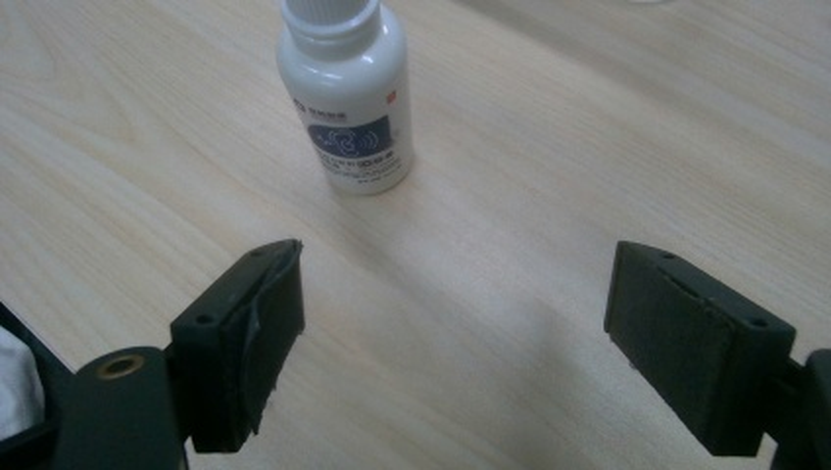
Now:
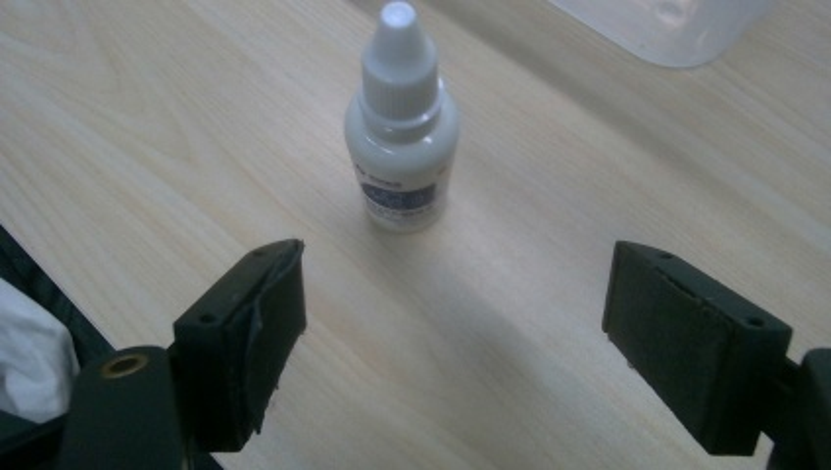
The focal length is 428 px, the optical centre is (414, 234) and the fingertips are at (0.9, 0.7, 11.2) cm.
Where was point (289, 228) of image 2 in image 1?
[242, 201]
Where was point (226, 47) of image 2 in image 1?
[170, 24]
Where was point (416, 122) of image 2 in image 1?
[347, 26]
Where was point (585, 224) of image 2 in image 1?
[568, 168]
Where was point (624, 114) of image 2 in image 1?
[600, 53]
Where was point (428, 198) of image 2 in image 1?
[384, 140]
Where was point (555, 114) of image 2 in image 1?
[526, 59]
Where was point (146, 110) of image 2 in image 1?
[84, 94]
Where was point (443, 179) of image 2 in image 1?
[398, 112]
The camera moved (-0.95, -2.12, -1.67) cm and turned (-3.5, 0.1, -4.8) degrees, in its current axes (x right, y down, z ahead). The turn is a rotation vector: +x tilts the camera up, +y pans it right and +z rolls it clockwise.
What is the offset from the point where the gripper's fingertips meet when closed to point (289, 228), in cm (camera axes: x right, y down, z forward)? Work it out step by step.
Same point in image 1: (242, 201)
Lens distortion: small
Corrected for the turn = (242, 201) rotated by (3.5, -0.1, 4.8) degrees = (244, 160)
Disparity in y = 160 - 228 = -68 px
Pixels from centre = 160 - 234 = -74 px
Depth = (focal length * move down - pixels from centre * move ahead) / disparity = (428 * (-2.12) - (-74) * (-1.67)) / (-68) = (-907.36 - 123.58) / (-68) = -1030.94 / (-68) = 15.2 cm
Right of the camera = (x - centre x) * depth / focal length = (289 - 414) * 15.2 / 428 = -4.4 cm
Down from the camera = (y - centre y) * depth / focal length = (228 - 234) * 15.2 / 428 = -0.2 cm
Offset = (right, down, depth) - fingertips = (-4.4, -0.2, 15.2) - (0.9, 0.7, 11.2) = (-5.3, -0.9, 4.0) cm
Would closing now pinch that exact spot? no
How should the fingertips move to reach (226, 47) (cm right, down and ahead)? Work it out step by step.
Same point in image 1: (170, 24)
Lens distortion: small
Corrected for the turn = (170, 24) rotated by (3.5, -0.1, 4.8) degrees = (181, -30)
Disparity in y = -30 - 47 = -77 px
Pixels from centre = -30 - 234 = -264 px
Depth = (focal length * move down - pixels from centre * move ahead) / disparity = (428 * (-2.12) - (-264) * (-1.67)) / (-77) = (-907.36 - 440.88) / (-77) = -1348.24 / (-77) = 17.5 cm
Right of the camera = (x - centre x) * depth / focal length = (226 - 414) * 17.5 / 428 = -7.7 cm
Down from the camera = (y - centre y) * depth / focal length = (47 - 234) * 17.5 / 428 = -7.6 cm
Offset = (right, down, depth) - fingertips = (-7.7, -7.6, 17.5) - (0.9, 0.7, 11.2) = (-8.6, -8.3, 6.3) cm
Would closing now pinch that exact spot? no
